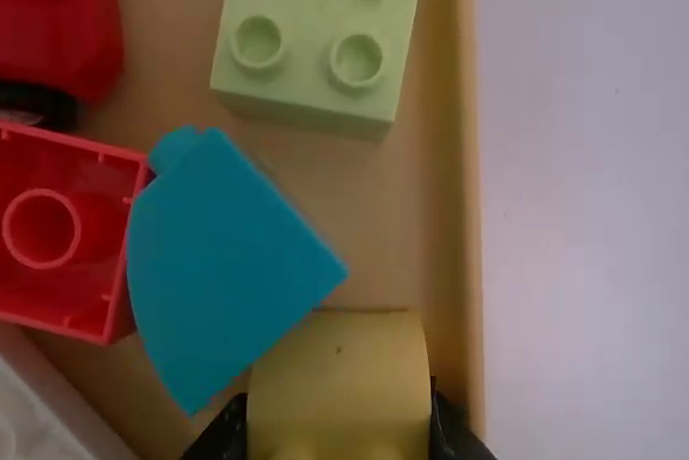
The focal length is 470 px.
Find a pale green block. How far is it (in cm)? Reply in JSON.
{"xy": [316, 49], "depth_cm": 7.8}
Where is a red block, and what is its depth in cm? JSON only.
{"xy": [41, 230], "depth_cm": 8.1}
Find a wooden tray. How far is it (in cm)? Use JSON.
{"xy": [473, 199], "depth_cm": 9.6}
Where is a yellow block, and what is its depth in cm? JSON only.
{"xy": [339, 373], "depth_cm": 8.2}
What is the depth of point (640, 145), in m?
0.097
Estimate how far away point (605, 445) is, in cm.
10.2
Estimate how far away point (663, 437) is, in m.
0.101
